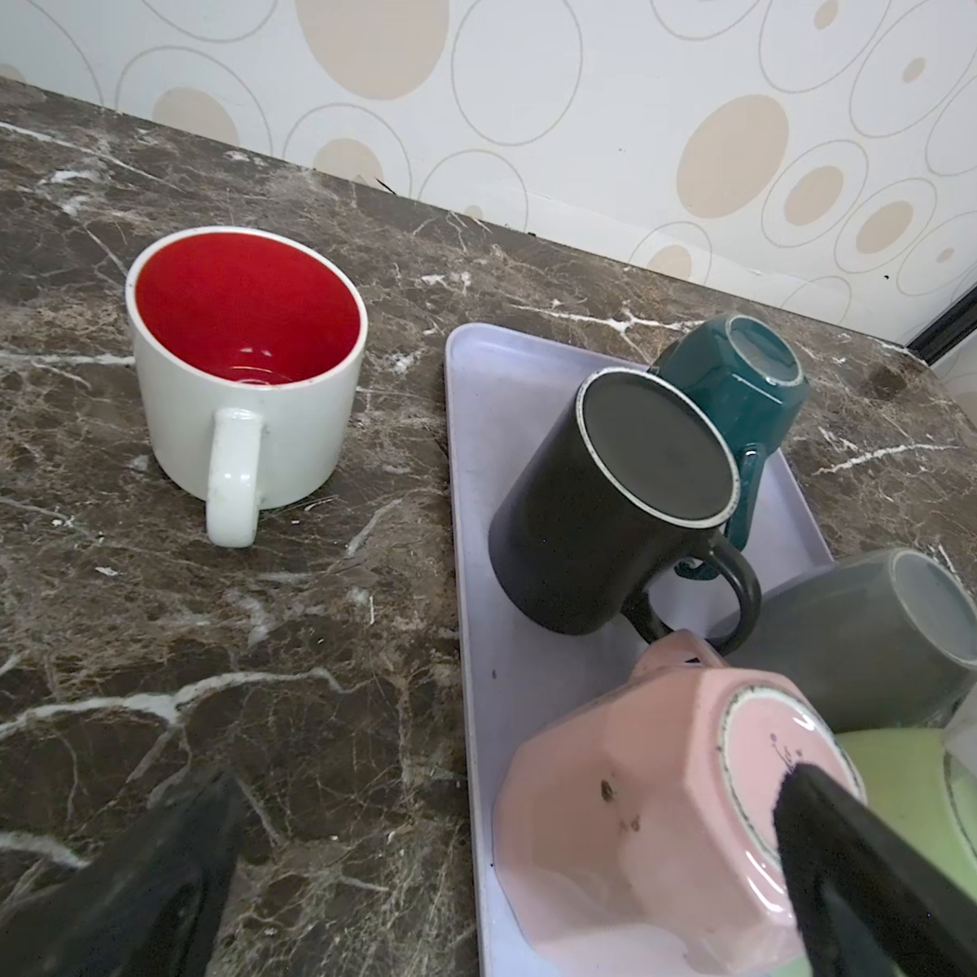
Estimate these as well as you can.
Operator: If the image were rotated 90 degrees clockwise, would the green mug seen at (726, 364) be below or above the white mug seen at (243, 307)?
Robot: below
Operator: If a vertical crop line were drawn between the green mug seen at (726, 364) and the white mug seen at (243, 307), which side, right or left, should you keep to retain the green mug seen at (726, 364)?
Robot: right
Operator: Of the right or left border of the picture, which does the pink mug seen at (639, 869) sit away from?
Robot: left
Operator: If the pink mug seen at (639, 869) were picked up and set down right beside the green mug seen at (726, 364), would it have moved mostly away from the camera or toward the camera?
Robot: away from the camera
